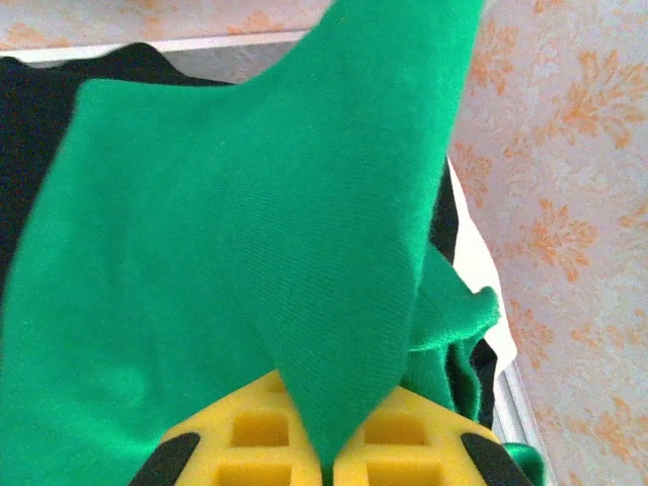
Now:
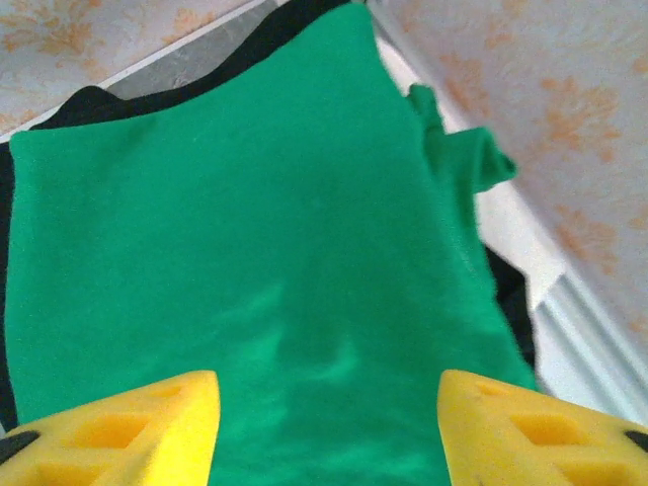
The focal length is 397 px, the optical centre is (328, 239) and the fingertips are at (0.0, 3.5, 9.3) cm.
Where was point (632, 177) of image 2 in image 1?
[585, 299]
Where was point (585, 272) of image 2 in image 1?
[517, 361]
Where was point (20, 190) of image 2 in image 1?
[78, 139]
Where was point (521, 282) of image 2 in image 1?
[493, 360]
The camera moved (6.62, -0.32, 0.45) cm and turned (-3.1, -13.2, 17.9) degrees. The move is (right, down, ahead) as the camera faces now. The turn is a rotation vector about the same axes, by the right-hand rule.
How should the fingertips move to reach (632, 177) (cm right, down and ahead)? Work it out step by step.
Match in image 1: (585, 299)
Lens distortion: small
Corrected for the turn = (585, 299) rotated by (3.1, 13.2, -17.9) degrees = (743, 173)
Shift in x = 743 − 632 = 111 px
Pixels from centre = 743 − 328 = 415 px
Depth = (focal length × move right − pixels from centre × move ahead) ÷ shift = (397 × 6.62 − 415 × 0.45) ÷ 111 = (2628.14 − 186.75) ÷ 111 = 2441.39 ÷ 111 = 22.0 cm
Right of the camera ≈ 17.1 cm
Down from the camera ≈ -3.5 cm
Offset = (right, down, depth) − fingertips = (17.1, -3.5, 22.0) − (0.0, 3.5, 9.3) = (17.1, -7.0, 12.7) cm
Would closing now pinch that exact spot? no
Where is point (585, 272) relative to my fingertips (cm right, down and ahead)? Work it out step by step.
Match in image 1: (517, 361)
Lens distortion: small
Corrected for the turn = (517, 361) rotated by (3.1, 13.2, -17.9) degrees = (673, 267)
Shift in x = 673 − 585 = 88 px
Pixels from centre = 673 − 328 = 345 px
Depth = (focal length × move right − pixels from centre × move ahead) ÷ shift = (397 × 6.62 − 345 × 0.45) ÷ 88 = (2628.14 − 155.25) ÷ 88 = 2472.89 ÷ 88 = 28.1 cm
Right of the camera ≈ 18.4 cm
Down from the camera ≈ 2.4 cm
Offset = (right, down, depth) − fingertips = (18.4, 2.4, 28.1) − (0.0, 3.5, 9.3) = (18.4, -1.1, 18.8) cm
Would closing now pinch that exact spot? no
